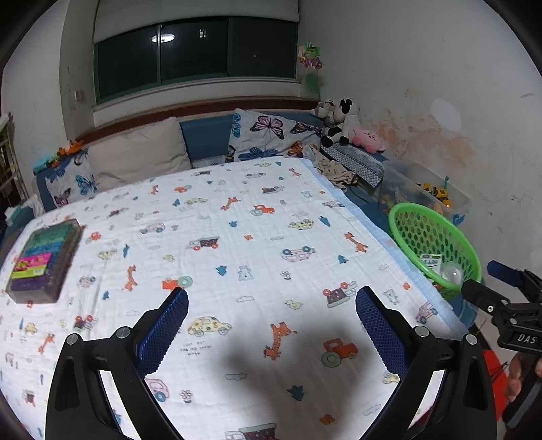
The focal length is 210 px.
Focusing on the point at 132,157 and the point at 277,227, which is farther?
the point at 132,157

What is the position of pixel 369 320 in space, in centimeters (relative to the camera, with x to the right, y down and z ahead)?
(5.0, 4.5, 8.9)

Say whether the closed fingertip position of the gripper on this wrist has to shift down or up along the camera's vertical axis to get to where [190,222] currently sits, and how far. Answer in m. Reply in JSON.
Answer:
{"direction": "up", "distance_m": 0.049}

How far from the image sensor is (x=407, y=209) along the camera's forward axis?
1.415 ft

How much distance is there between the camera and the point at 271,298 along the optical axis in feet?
0.842

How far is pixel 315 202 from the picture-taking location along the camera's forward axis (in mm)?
436

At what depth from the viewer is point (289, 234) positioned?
0.354 metres

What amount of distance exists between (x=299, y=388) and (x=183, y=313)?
15.6cm

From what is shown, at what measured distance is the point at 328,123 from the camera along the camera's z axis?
4.296 ft

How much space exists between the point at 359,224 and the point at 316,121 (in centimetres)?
123.0

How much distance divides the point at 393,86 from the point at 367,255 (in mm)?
1200

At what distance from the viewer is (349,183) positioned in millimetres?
1135

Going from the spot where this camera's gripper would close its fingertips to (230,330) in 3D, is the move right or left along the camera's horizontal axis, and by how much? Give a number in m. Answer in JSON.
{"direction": "left", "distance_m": 0.046}

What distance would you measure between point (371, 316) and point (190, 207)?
15.60 inches

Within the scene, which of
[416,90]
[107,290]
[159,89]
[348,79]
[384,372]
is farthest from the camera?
[159,89]

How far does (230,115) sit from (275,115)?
301 mm

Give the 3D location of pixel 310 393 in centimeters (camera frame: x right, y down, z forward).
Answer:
(4.0, 16.7, 16.2)

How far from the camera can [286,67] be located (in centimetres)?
168.4

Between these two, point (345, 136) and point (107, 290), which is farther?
point (345, 136)

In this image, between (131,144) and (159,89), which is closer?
(131,144)

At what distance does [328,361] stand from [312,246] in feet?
0.605

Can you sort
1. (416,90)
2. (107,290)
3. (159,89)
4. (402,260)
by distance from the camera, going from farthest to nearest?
(159,89), (416,90), (402,260), (107,290)

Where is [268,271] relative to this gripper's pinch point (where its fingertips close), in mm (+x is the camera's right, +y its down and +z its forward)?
(-3, 23, 161)

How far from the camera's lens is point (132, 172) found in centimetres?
91.8

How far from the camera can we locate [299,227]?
370 mm

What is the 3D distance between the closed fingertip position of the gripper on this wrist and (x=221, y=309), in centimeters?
14.0

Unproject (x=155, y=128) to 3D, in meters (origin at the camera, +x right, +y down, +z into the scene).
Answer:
(-0.639, -0.567, 0.938)
